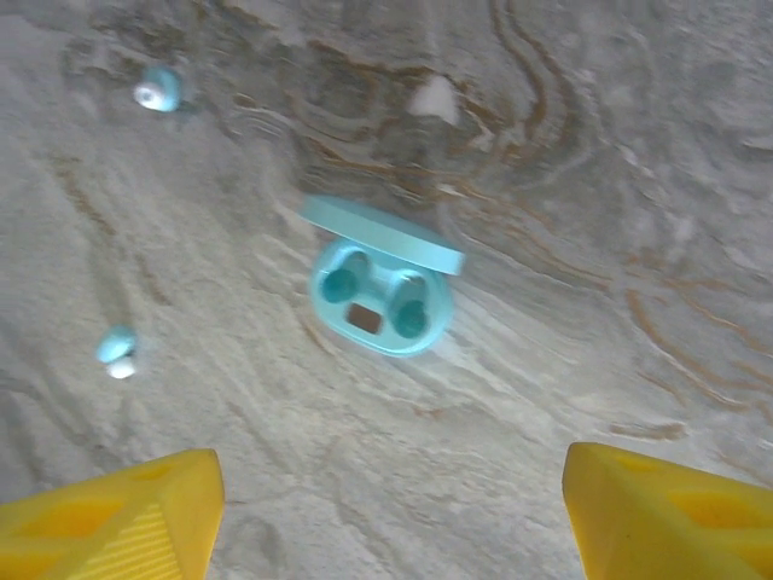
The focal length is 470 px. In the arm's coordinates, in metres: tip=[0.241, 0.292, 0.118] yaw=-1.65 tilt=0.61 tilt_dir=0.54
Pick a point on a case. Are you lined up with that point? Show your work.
Case: pixel (381, 302)
Spot straight below the gripper: (486, 388)
Error right in the image: about -0.036 m
Error up in the image: about 0.034 m
Image right, in the arm's axes = (cos(yaw), sin(yaw)) = (cos(-1.65), sin(-1.65)) = (-0.079, -0.997)
Image up, in the arm's axes = (-sin(yaw), cos(yaw)) = (0.997, -0.079)
Move = error right * image right + error up * image up = -0.036 * (-0.079, -0.997) + 0.034 * (0.997, -0.079) = (0.037, 0.033) m
Goal = tip + move = (0.241, 0.292) + (0.037, 0.033) = (0.278, 0.325) m
Distance to move = sqrt(0.037^2 + 0.033^2) = 0.050 m
Lined up (within 0.02 m)? 0.050 >= 0.02, so no
